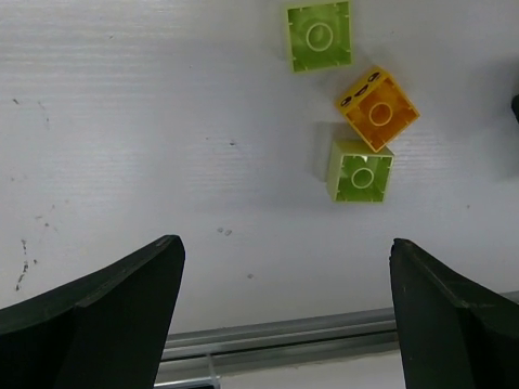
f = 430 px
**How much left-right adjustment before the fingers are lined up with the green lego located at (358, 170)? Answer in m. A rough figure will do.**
right by 0.04 m

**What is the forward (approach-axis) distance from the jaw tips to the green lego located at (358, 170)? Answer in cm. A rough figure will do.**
8 cm

